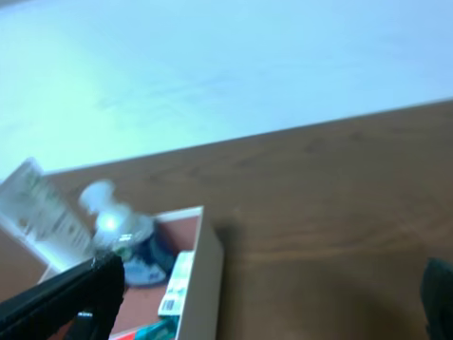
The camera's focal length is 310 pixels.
Can you tell me the distance from the gripper's fingers to the small bottle located at (129, 235) (cm)?
31.4 cm
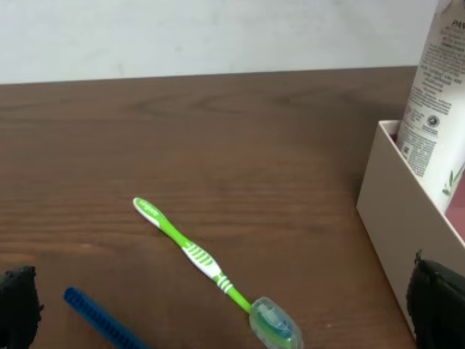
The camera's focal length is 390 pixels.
Can you tell me the distance from the gripper's fingers to the green toothbrush located at (273, 325) (cm)?
16.4 cm
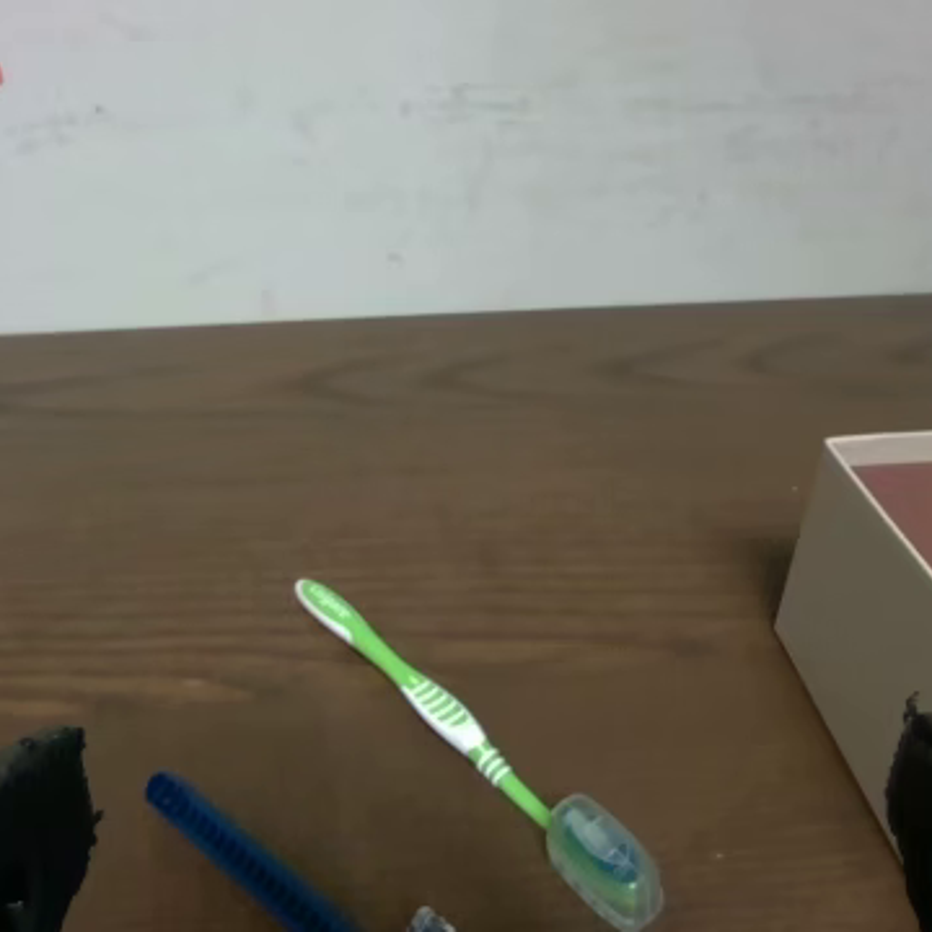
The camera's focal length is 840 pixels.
Can you tell me the distance from the gripper's fingers to the green-and-white toothbrush located at (599, 855) (cm)?
16.4 cm
